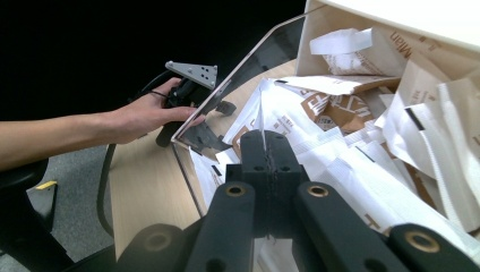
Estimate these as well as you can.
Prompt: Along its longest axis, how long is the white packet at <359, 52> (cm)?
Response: 4.8

